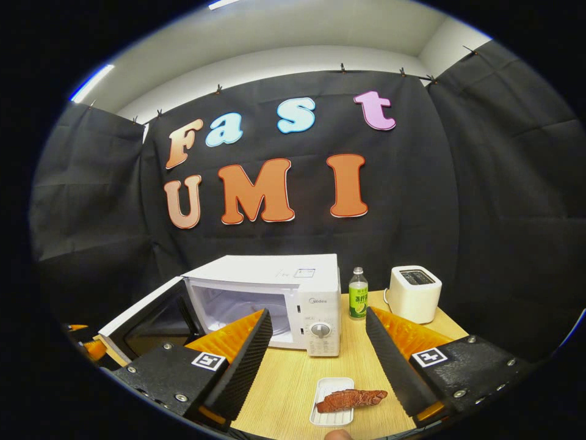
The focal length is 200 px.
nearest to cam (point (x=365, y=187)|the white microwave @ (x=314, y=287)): white microwave @ (x=314, y=287)
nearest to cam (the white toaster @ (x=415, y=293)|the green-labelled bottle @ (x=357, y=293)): white toaster
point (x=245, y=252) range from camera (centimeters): 94
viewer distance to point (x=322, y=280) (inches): 16
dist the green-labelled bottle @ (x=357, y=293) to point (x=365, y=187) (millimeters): 525
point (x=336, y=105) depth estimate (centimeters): 81
